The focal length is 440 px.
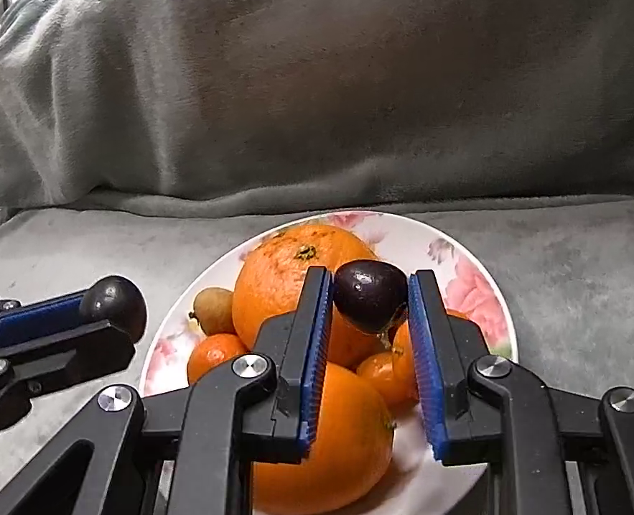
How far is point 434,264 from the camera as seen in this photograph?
0.21 metres

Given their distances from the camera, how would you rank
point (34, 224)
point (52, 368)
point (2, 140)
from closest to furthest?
point (52, 368)
point (2, 140)
point (34, 224)

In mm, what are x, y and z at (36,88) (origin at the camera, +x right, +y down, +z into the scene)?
(-249, -129, 307)

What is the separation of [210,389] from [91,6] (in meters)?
0.28

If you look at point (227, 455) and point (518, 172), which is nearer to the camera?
point (227, 455)

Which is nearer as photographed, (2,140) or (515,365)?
(515,365)

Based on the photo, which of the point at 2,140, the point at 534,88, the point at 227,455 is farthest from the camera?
the point at 2,140

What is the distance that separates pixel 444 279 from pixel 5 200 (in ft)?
1.72

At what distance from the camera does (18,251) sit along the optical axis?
429mm

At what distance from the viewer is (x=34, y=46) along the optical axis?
0.906 feet

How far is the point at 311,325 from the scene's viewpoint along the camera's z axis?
0.329 feet

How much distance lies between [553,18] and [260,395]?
191mm

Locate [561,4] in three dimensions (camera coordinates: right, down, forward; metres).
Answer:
(0.108, -0.108, 0.150)

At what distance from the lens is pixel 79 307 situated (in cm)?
15.3

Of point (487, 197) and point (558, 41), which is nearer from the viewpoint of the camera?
point (558, 41)

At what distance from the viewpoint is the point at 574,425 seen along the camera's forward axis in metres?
0.07

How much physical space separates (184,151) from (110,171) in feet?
0.39

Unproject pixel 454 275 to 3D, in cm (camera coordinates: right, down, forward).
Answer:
(6.2, 0.9, 19.7)

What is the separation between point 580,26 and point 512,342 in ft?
0.47

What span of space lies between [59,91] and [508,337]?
1.157ft

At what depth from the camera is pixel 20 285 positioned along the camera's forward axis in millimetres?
382

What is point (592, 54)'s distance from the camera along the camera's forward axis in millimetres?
161

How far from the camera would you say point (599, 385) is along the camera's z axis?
15.7 cm
